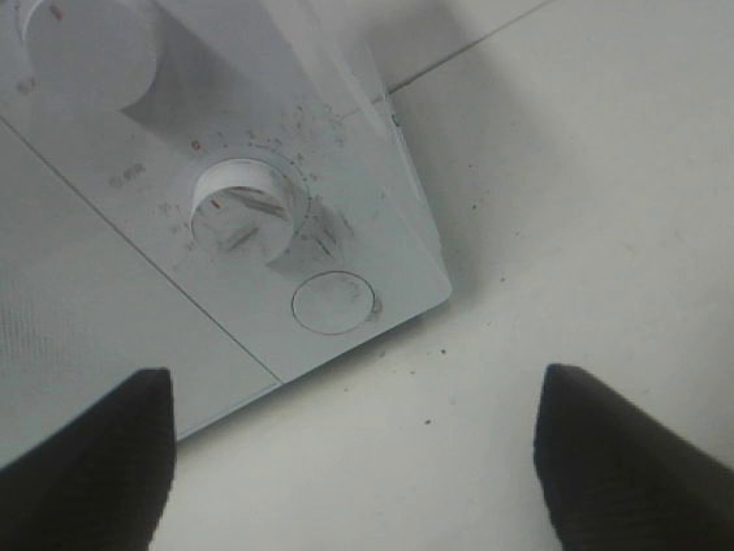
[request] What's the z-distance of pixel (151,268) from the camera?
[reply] ~25.6 cm
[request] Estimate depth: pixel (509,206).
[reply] ~33.5 cm
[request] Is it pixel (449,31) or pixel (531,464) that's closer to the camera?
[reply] pixel (531,464)
